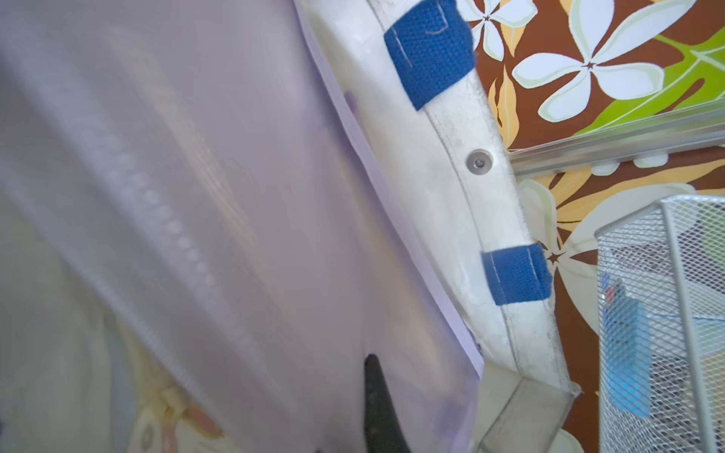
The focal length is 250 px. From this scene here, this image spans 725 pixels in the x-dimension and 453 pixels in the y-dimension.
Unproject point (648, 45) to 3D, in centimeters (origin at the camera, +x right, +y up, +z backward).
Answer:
(29.2, 17.1, -25.7)

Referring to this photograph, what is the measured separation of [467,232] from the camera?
0.588 ft

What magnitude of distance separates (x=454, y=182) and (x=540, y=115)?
29.8 cm

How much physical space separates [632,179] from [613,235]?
8.48 inches

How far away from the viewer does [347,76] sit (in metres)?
0.146

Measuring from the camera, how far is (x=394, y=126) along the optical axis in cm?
15.6

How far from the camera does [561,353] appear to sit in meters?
0.168

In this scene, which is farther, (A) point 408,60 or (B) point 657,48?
(B) point 657,48

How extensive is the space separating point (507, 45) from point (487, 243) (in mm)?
274

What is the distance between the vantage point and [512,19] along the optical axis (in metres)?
0.289

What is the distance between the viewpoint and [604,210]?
1.030ft

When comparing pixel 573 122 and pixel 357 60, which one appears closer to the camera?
pixel 357 60

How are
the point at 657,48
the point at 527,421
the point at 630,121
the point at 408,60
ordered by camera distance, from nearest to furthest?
the point at 408,60 → the point at 527,421 → the point at 657,48 → the point at 630,121

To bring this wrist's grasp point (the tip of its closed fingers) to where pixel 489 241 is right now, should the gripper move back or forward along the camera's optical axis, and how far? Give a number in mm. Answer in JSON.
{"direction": "forward", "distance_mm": 78}

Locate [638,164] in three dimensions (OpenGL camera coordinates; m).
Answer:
(0.347, 0.071, -0.317)

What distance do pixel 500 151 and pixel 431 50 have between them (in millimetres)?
66

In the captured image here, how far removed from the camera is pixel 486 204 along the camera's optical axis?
164 millimetres

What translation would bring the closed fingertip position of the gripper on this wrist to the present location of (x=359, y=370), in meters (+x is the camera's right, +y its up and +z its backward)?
(-0.001, 0.004, 0.008)

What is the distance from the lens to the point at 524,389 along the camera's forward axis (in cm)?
17.7

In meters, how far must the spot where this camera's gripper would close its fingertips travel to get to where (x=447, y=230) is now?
0.121

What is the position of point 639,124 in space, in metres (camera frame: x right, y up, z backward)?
(0.341, 0.115, -0.309)

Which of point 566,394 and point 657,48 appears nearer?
point 566,394

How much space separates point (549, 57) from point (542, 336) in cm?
30.6

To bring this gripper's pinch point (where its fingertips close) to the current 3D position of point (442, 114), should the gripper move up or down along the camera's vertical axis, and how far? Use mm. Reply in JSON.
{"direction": "up", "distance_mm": 109}

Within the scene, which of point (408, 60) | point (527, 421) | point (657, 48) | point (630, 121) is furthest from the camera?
point (630, 121)

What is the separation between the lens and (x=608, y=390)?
0.515ft

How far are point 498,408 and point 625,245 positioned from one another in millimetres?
131
